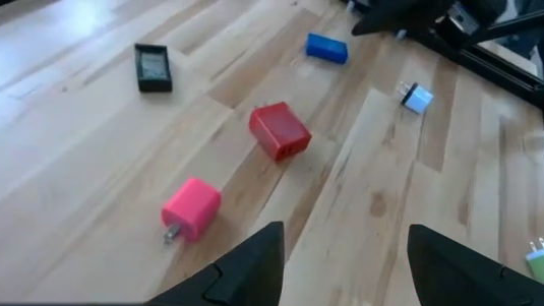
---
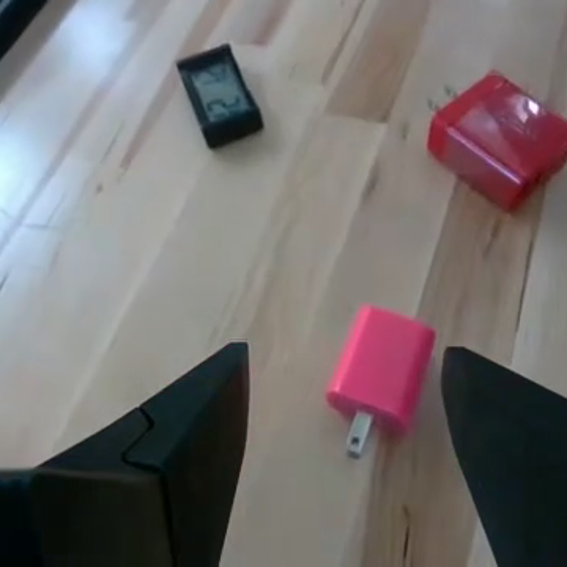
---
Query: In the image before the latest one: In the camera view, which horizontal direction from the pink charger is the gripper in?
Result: right
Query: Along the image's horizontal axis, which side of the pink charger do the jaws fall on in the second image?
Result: left
